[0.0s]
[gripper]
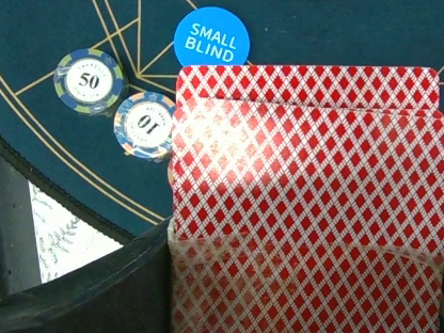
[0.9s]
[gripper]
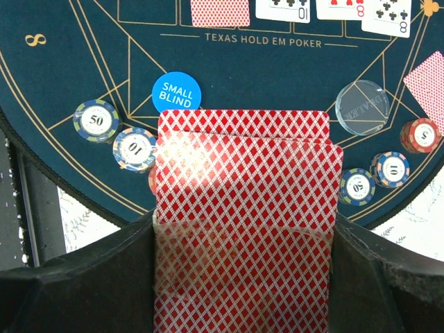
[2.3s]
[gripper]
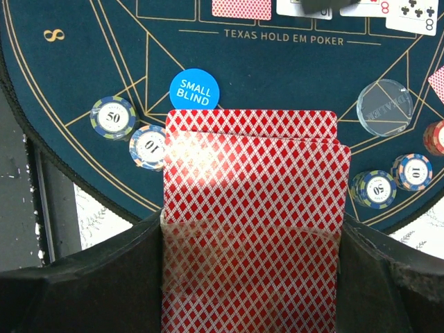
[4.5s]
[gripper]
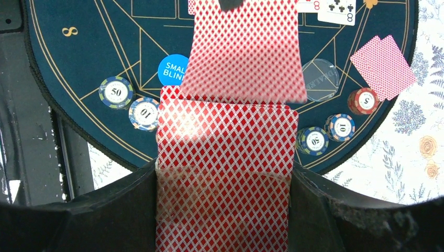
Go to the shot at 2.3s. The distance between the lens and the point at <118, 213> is twelve inches.
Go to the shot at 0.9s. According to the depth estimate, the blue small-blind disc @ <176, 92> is twelve inches from the camera.
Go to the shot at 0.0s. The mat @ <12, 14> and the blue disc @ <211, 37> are five inches apart.
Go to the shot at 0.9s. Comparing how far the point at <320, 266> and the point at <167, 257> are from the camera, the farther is the point at <167, 257>.
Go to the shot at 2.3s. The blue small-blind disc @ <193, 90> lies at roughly twelve inches from the camera.
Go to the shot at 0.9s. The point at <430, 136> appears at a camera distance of thirteen inches.
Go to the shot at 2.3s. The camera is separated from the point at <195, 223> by four inches.
